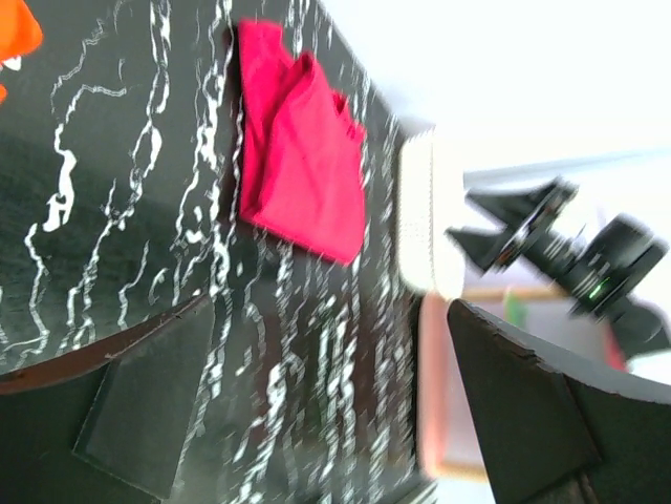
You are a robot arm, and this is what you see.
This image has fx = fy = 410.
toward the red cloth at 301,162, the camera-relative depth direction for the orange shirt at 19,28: farther
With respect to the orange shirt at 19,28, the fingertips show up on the right side of the frame.
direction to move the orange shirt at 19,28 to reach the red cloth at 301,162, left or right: right
